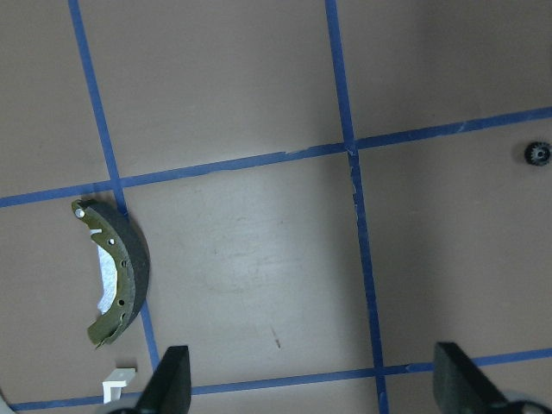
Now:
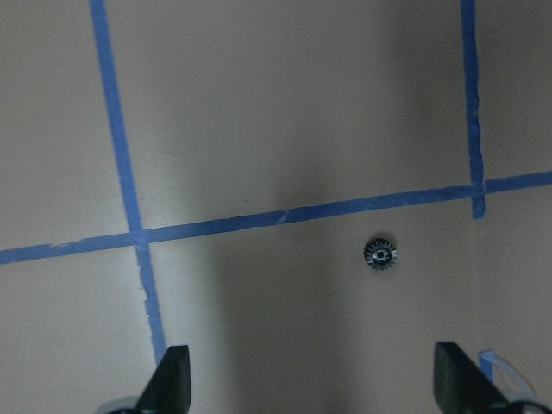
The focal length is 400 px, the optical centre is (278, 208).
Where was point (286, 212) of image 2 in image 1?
[464, 123]
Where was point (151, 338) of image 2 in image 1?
[357, 222]
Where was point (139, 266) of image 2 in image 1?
[350, 167]
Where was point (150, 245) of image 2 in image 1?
[359, 151]
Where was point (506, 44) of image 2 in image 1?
out of view
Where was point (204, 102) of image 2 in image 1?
[406, 40]
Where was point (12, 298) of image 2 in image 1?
[255, 193]
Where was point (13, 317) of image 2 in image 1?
[255, 208]
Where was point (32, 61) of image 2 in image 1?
[280, 16]
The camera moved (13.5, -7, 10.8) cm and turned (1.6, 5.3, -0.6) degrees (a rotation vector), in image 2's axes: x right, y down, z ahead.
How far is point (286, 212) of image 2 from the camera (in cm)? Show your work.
In image 1: (464, 123)
Lens distortion: small
Without the rotation = (464, 123) rotated by (-1.6, -5.3, 0.6) degrees = (421, 139)
Shift in x = 421 - 286 = 135 px
Pixels from centre = 421 - 278 = 143 px
Depth = (focal length * move right - pixels from centre * move ahead) / shift = (400 * 13.5 - 143 * 10.8) / 135 = (5400 - 1544.4) / 135 = 3855.6 / 135 = 28.6 cm
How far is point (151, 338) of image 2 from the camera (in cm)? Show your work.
In image 1: (357, 222)
Lens distortion: small
Without the rotation = (357, 222) rotated by (-1.6, -5.3, 0.6) degrees = (319, 234)
Shift in x = 319 - 151 = 168 px
Pixels from centre = 319 - 278 = 41 px
Depth = (focal length * move right - pixels from centre * move ahead) / shift = (400 * 13.5 - 41 * 10.8) / 168 = (5400 - 442.8) / 168 = 4957.2 / 168 = 29.5 cm
